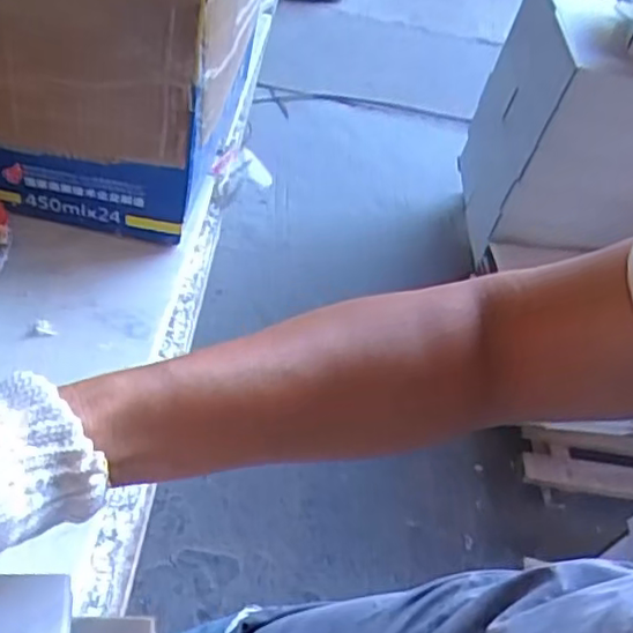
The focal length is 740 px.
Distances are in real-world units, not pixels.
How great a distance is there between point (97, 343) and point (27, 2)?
0.21 meters

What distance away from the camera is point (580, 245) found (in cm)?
166.8

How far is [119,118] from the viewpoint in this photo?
0.49 meters

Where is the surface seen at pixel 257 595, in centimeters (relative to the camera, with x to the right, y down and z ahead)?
(-9.9, 46.3, 118.1)

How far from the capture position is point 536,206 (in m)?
1.60

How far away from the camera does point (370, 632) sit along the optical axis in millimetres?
494

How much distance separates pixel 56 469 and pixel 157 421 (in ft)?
0.15

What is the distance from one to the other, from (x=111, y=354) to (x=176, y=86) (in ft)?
0.58

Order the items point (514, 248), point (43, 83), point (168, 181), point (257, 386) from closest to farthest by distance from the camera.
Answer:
point (257, 386)
point (43, 83)
point (168, 181)
point (514, 248)

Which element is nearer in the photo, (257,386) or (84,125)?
(257,386)

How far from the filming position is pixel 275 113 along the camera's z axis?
2350mm

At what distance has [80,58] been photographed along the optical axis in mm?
460

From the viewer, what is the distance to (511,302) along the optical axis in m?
0.33

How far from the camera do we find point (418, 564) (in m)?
1.21

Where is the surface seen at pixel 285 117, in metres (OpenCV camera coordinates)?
(-0.103, -0.606, 2.329)

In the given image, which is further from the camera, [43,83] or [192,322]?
[192,322]

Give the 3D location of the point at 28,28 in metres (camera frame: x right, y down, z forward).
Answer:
(-0.175, -0.174, 0.446)

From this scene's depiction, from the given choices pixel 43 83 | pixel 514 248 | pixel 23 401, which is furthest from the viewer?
pixel 514 248

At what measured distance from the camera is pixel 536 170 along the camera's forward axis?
1.54 meters

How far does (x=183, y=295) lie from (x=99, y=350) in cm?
8.6

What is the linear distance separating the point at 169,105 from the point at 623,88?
3.882 ft

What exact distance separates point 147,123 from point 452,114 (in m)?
2.17
